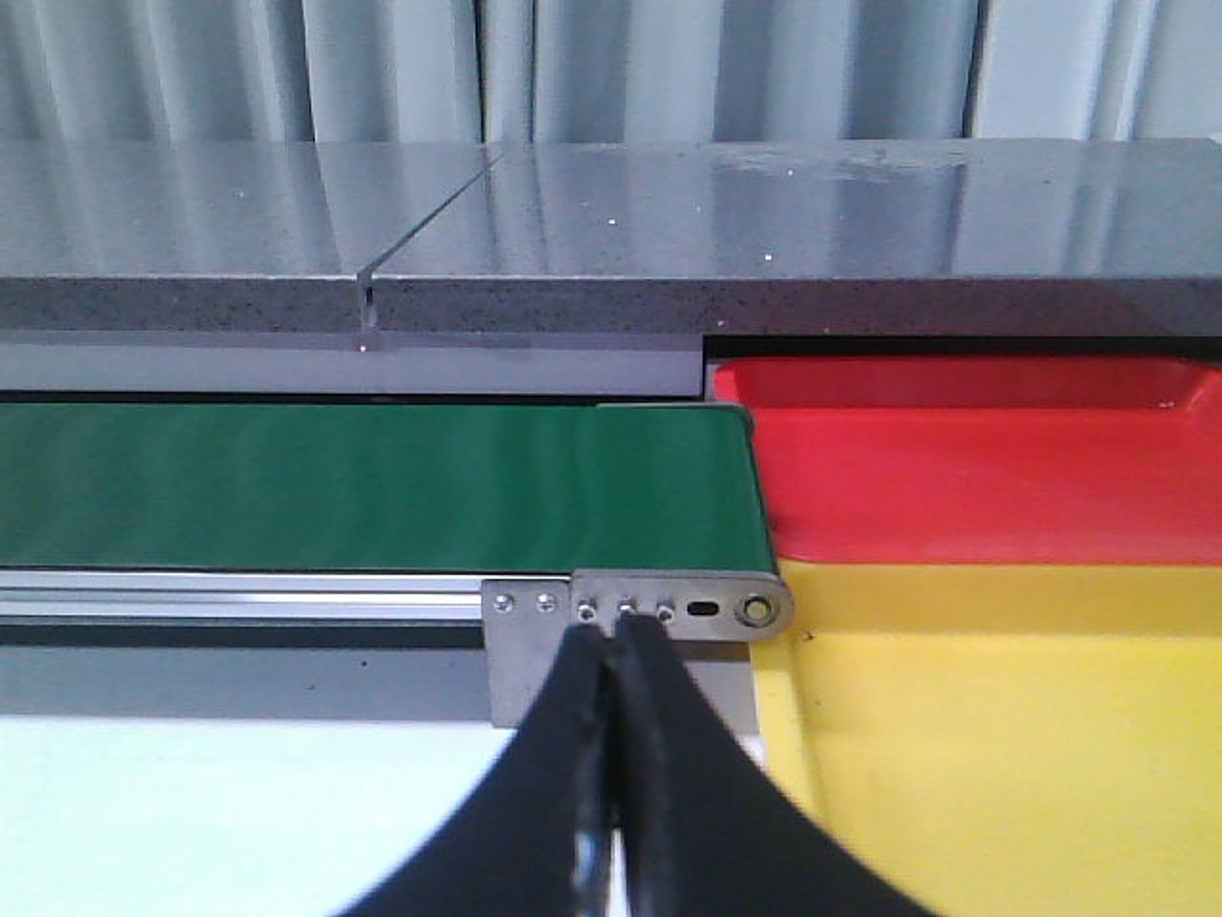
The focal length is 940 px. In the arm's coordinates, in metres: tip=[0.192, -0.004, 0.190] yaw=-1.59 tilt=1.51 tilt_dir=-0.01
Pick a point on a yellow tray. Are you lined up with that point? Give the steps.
Yellow tray: pixel (1012, 726)
Spot straight below the gripper: below the picture
Error right in the picture ≈ 0.138 m
Error up in the picture ≈ 0.192 m
Picture right, in the arm's axes = (cos(yaw), sin(yaw)) = (cos(-1.59), sin(-1.59)) = (-0.019, -1.000)
Picture up, in the arm's axes = (-sin(yaw), cos(yaw)) = (1.000, -0.019)
Move = error right · picture right + error up · picture up = 0.138 · (-0.019, -1.000) + 0.192 · (1.000, -0.019) = (0.189, -0.142) m
Goal = tip + move = (0.192, -0.004) + (0.189, -0.142) = (0.381, -0.146) m
Length of the move = √(0.189² + (-0.142)²) = 0.236 m
Lined up (within 0.02 m)? 0.236 ≥ 0.02, so no
